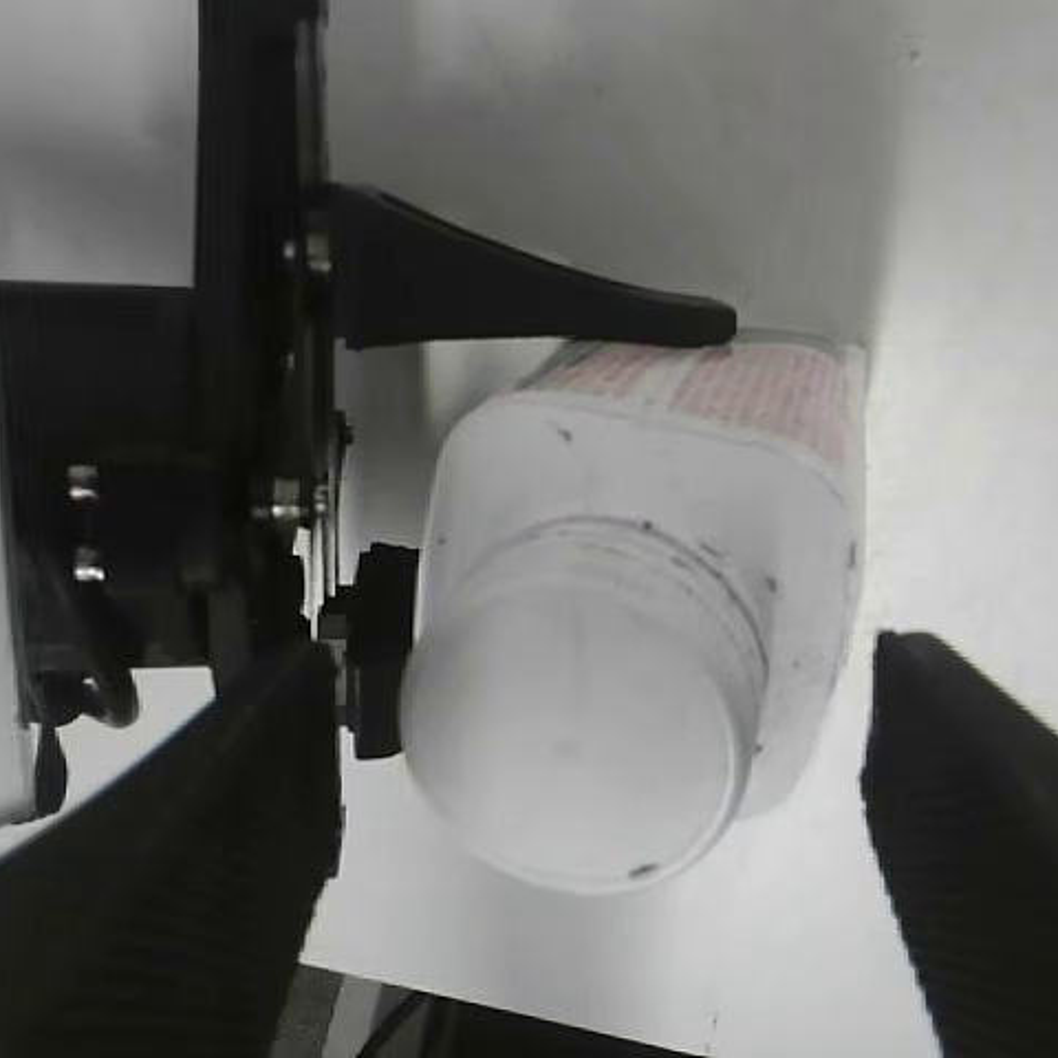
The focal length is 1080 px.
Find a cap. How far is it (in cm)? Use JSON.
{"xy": [578, 739], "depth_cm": 10.6}
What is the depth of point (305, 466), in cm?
15.6
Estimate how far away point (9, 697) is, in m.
0.100
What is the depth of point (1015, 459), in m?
0.221
